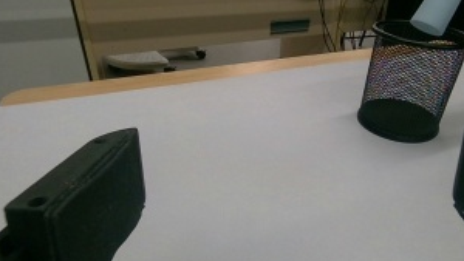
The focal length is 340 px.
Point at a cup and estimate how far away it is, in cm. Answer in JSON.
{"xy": [416, 59], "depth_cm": 29.1}
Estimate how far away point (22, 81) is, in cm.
122.4
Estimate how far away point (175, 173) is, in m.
0.272
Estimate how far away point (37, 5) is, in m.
1.147
